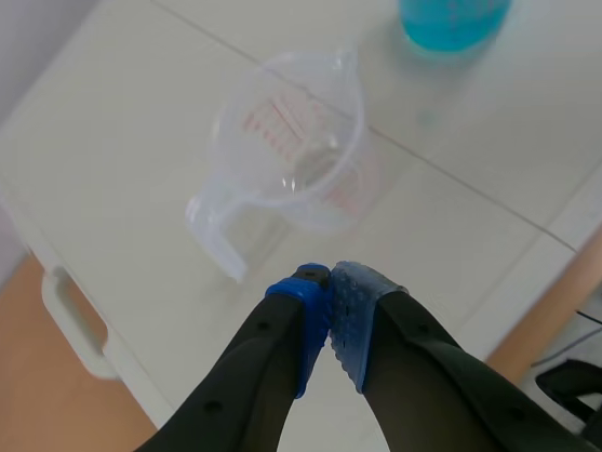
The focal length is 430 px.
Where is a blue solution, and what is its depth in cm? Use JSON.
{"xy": [445, 26], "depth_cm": 28.2}
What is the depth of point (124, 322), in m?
0.345
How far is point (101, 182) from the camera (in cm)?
40.3
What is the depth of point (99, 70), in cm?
44.8
